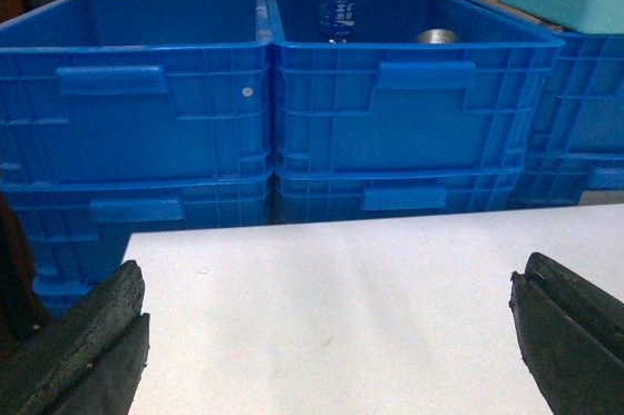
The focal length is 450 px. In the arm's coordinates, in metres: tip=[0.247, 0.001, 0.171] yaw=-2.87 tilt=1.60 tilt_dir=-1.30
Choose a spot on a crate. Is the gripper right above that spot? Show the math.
Crate: pixel (107, 85)
Where the gripper would land: below the image
Gap right in the image ~ -0.187 m
Gap up in the image ~ 0.347 m
Image right, in the arm's axes = (cos(yaw), sin(yaw)) = (cos(-2.87), sin(-2.87)) = (-0.963, -0.268)
Image up, in the arm's axes = (-sin(yaw), cos(yaw)) = (0.268, -0.963)
Move = gap right * image right + gap up * image up = -0.187 * (-0.963, -0.268) + 0.347 * (0.268, -0.963) = (0.273, -0.284) m
Goal = tip + move = (0.247, 0.001) + (0.273, -0.284) = (0.520, -0.283) m
Length of the move = sqrt(0.273**2 + (-0.284)**2) = 0.394 m
Lined up (within 0.02 m)? 0.394 >= 0.02, so no
